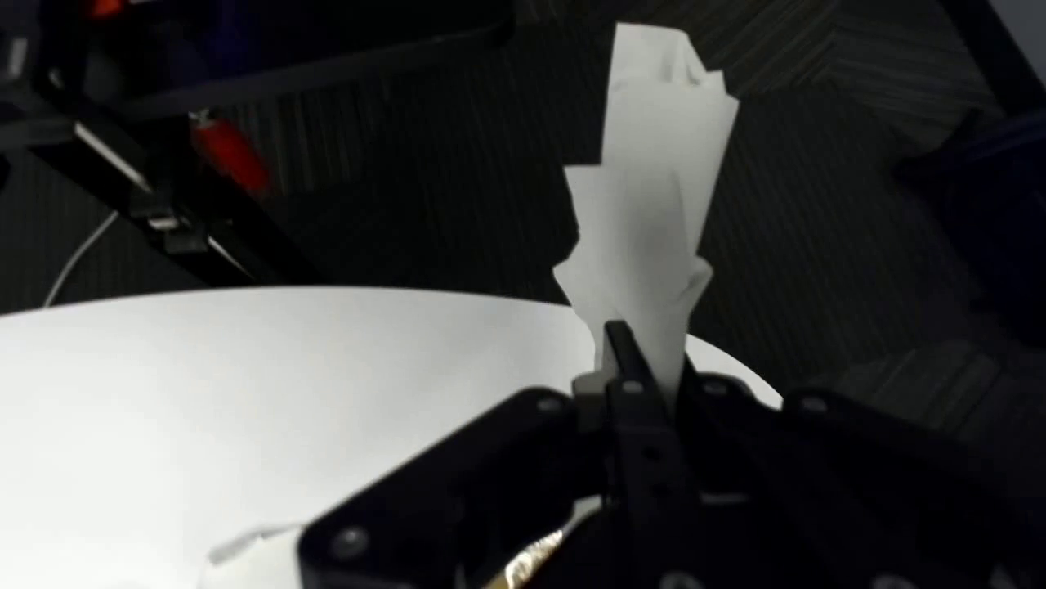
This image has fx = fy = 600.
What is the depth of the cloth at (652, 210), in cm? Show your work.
Real size ≈ 3.7 cm
Edge pixels: (571, 198), (705, 219)
Size in the image = sqrt((705 - 571)^2 + (219 - 198)^2) = 136 px
Depth = focal length * real size / size in the image = 600 * 3.7 / 136 = 16.3 cm
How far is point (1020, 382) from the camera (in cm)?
132.7
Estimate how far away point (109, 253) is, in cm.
129.3
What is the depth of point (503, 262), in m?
1.351
